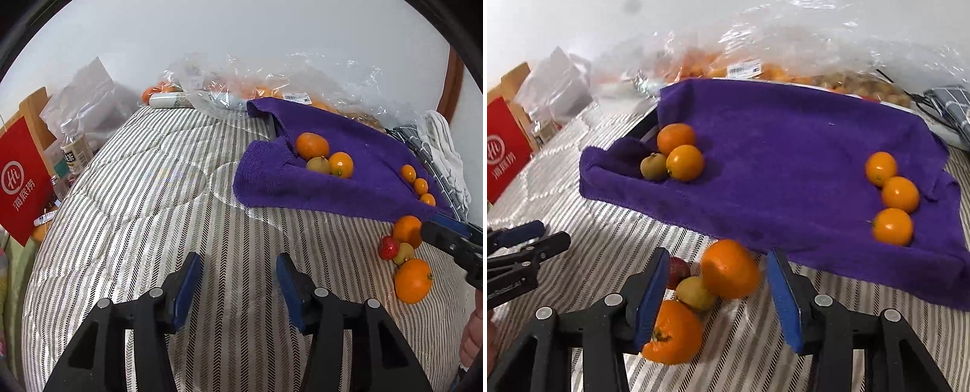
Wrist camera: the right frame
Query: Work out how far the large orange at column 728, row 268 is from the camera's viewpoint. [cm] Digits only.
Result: 13.5
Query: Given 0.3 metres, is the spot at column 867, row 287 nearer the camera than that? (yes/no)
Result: yes
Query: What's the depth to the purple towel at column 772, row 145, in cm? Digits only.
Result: 24.9
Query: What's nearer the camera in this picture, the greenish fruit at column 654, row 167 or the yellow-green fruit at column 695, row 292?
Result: yellow-green fruit
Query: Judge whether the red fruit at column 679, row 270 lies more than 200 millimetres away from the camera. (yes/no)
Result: no
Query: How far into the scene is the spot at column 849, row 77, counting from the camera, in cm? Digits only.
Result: 30.0
